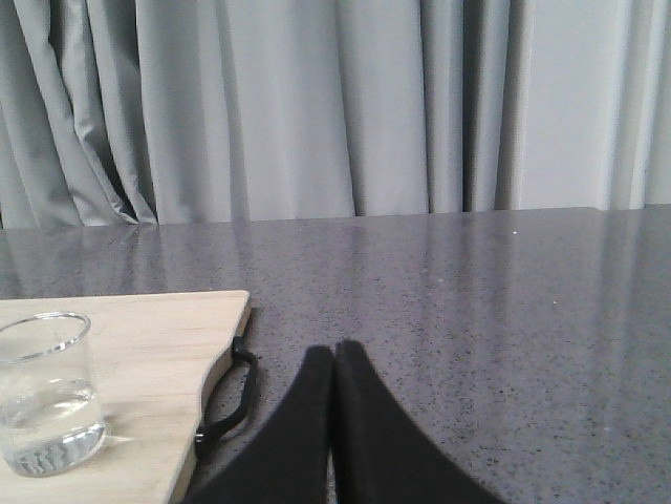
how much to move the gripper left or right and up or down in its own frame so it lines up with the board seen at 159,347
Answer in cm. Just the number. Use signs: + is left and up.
12.1, -12.2

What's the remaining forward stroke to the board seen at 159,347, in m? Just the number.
0.209

